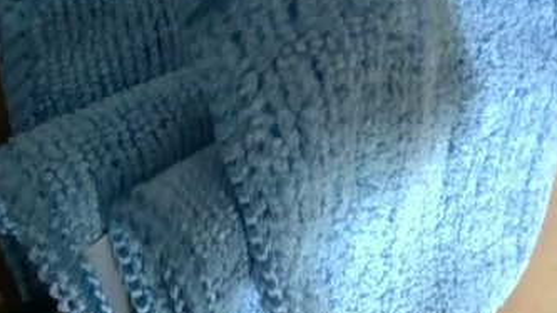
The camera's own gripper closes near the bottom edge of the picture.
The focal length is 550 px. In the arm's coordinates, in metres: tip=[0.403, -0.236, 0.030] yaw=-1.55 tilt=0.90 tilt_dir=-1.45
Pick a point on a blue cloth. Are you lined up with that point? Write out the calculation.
Blue cloth: pixel (288, 69)
Spot straight below the gripper: (316, 296)
Gap right in the image ~ -0.001 m
Gap up in the image ~ 0.042 m
Image right, in the arm's axes = (cos(yaw), sin(yaw)) = (cos(-1.55), sin(-1.55)) = (0.021, -1.000)
Image up, in the arm's axes = (-sin(yaw), cos(yaw)) = (1.000, 0.021)
Move = gap right * image right + gap up * image up = -0.001 * (0.021, -1.000) + 0.042 * (1.000, 0.021) = (0.042, 0.002) m
New position = tip + move = (0.403, -0.236) + (0.042, 0.002) = (0.445, -0.234) m
Distance to move = sqrt(0.042**2 + 0.002**2) = 0.042 m
Lined up (within 0.02 m)? 0.042 >= 0.02, so no
